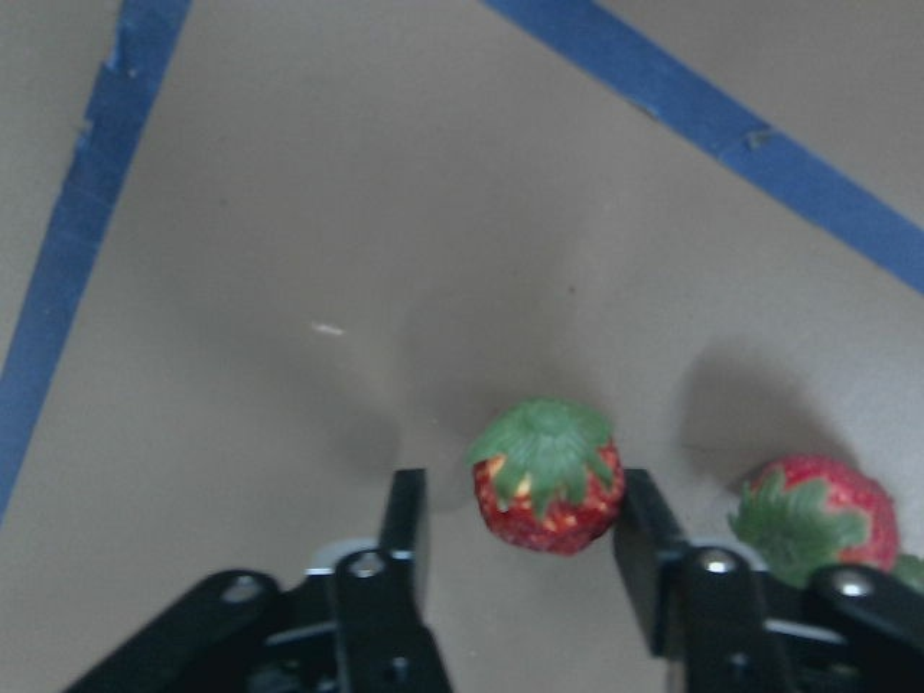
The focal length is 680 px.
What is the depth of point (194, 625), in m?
0.096
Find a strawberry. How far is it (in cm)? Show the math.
Pixel: (546, 469)
Edges: (530, 401), (566, 555)
Size in the image = √((566 − 530)² + (555 − 401)²) = 158 px
Actual size ≈ 3.2 cm
Distance = focal length × actual size / size in the image = 680 × 3.2 / 158 = 13.8 cm
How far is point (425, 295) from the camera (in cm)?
13.5
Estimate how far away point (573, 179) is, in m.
0.124
